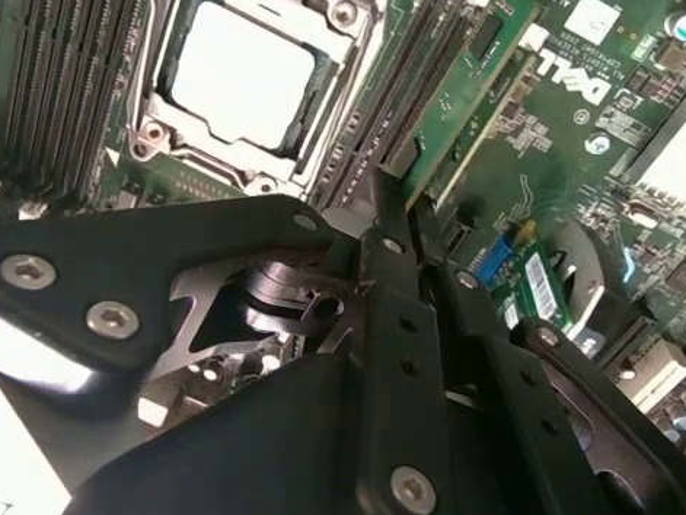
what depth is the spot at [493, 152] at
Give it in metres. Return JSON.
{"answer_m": 0.206}
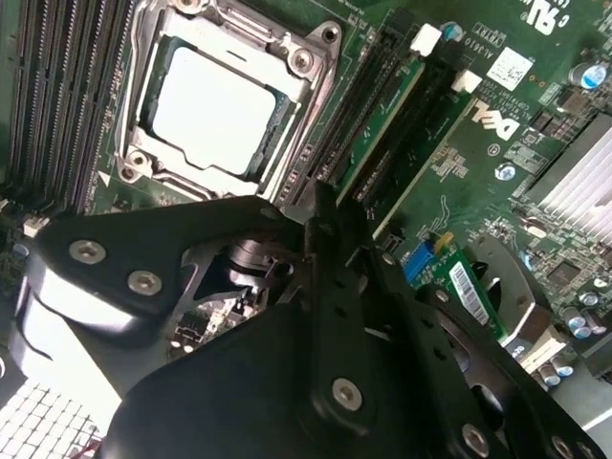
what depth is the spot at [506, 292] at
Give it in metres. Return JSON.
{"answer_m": 0.128}
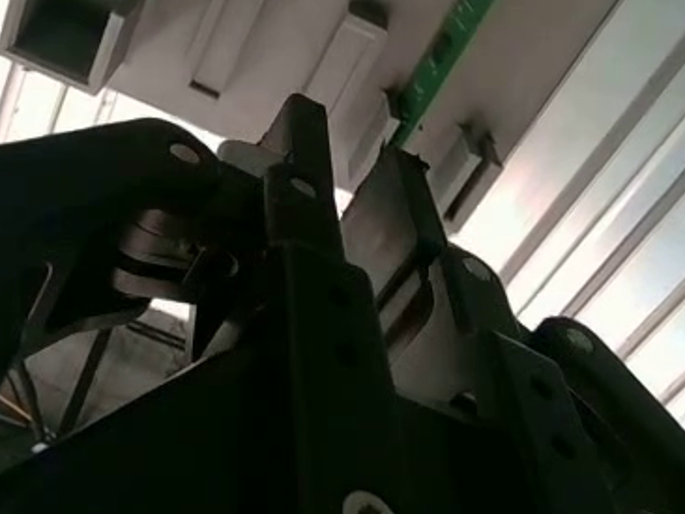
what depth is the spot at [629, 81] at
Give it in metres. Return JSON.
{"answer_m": 0.303}
